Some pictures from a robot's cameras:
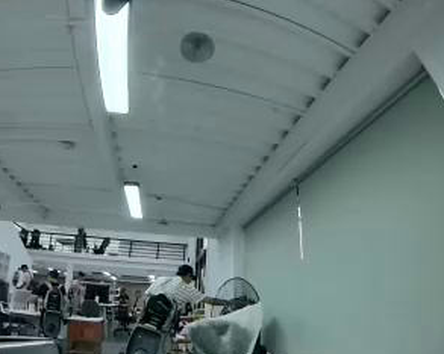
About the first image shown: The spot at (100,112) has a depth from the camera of 6.8 ft.
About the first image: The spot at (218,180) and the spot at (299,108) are 5.3 ft apart.
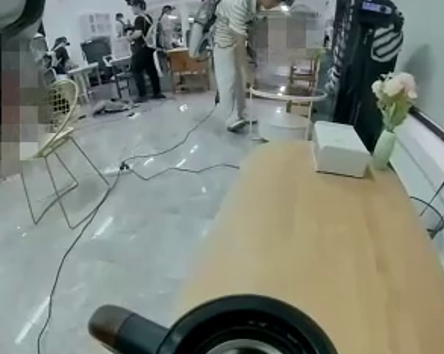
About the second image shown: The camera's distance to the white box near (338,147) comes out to 2.0 ft.
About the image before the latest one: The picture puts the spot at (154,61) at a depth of 5.9 ft.
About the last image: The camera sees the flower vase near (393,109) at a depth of 2.0 ft.
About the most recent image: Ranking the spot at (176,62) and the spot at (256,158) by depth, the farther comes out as the spot at (176,62).
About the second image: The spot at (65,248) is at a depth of 3.6 ft.
